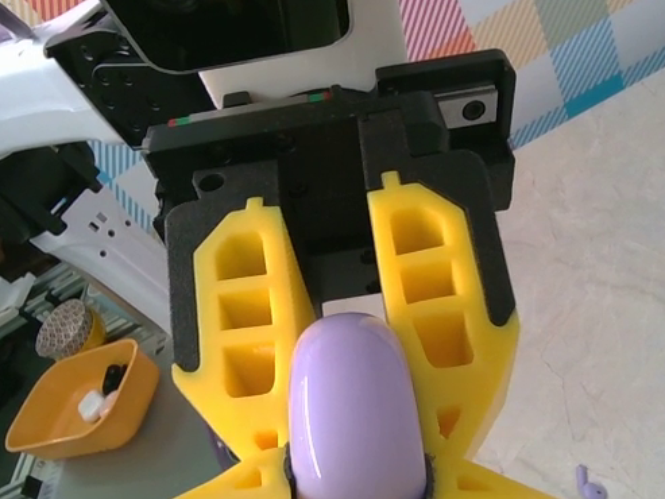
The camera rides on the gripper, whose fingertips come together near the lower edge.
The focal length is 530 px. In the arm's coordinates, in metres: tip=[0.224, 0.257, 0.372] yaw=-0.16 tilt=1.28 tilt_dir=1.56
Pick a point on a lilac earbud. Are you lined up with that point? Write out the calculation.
Lilac earbud: at (594, 494)
Spot straight below the gripper: (366, 487)
Error right in the picture ≈ 0.019 m
Error up in the picture ≈ 0.137 m
Picture right, in the arm's axes = (cos(yaw), sin(yaw)) = (cos(-0.16), sin(-0.16)) = (0.987, -0.159)
Picture up, in the arm's axes = (-sin(yaw), cos(yaw)) = (0.159, 0.987)
Move = error right · picture right + error up · picture up = 0.019 · (0.987, -0.159) + 0.137 · (0.159, 0.987) = (0.041, 0.132) m
Target = tip + move = (0.224, 0.257) + (0.041, 0.132) = (0.265, 0.389) m
Length of the move = √(0.041² + 0.132²) = 0.138 m
Lined up (within 0.02 m)? 0.138 ≥ 0.02, so no
